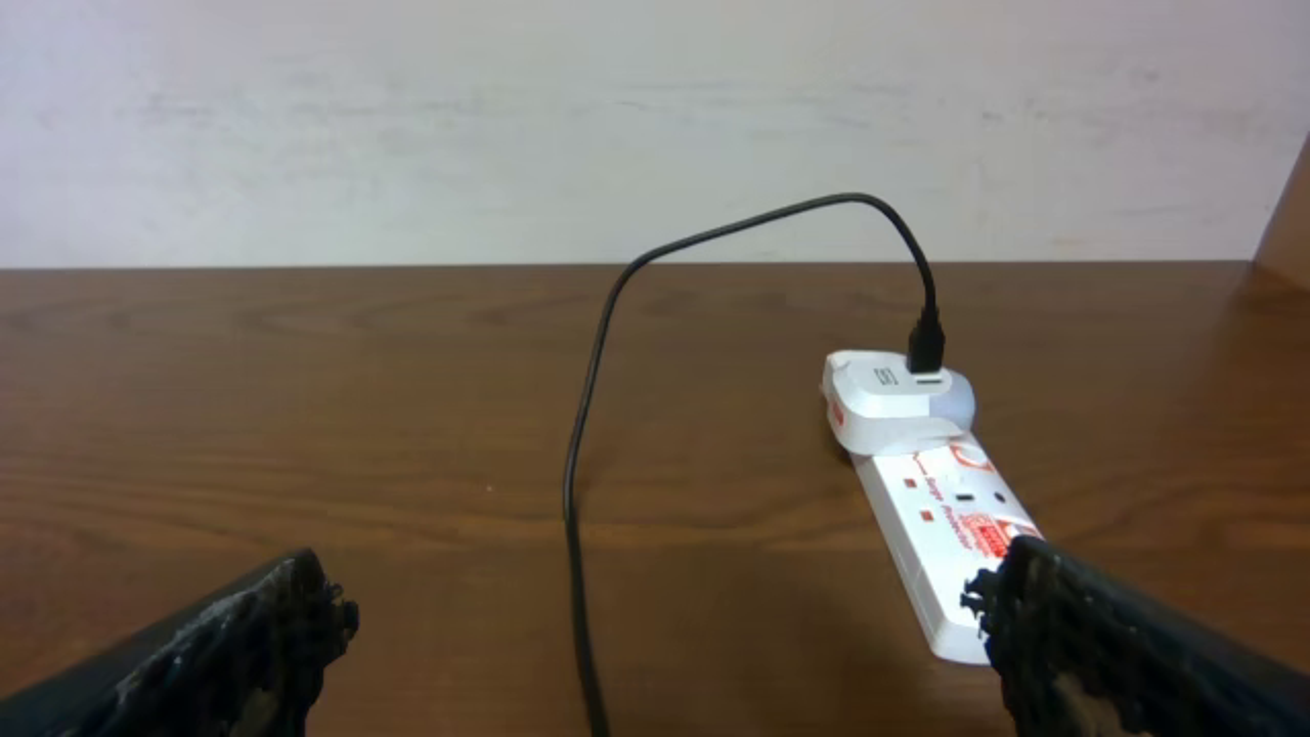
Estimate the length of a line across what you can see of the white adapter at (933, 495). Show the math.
Real span: about 6.7 cm
Endpoints: (878, 521), (996, 468)
Span in pixels = sqrt((996 - 878)^2 + (521 - 468)^2) = 129 px
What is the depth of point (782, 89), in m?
0.53
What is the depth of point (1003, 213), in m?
0.59
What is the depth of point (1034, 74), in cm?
52.9
